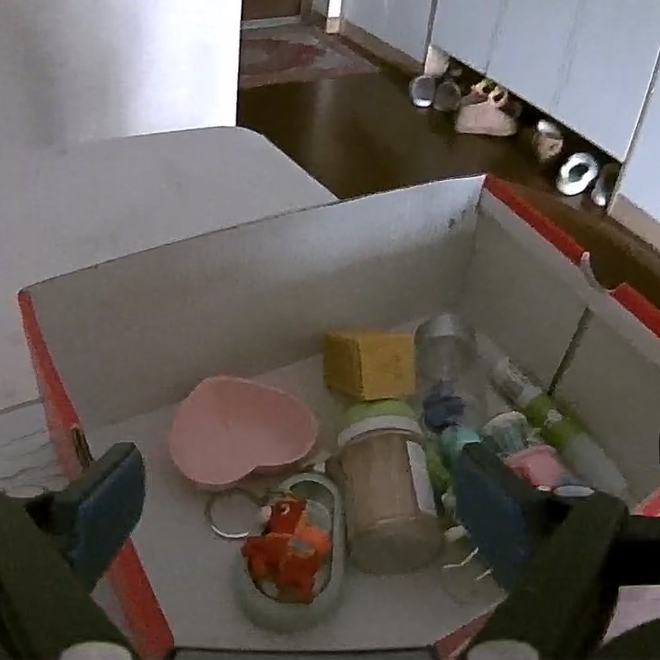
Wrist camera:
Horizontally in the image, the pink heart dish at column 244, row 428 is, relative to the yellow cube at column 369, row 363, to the left.
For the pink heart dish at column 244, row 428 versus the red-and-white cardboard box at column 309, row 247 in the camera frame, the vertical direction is down.
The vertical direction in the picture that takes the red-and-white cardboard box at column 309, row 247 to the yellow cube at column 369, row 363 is down.
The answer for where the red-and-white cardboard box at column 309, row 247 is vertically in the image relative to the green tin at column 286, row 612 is up.
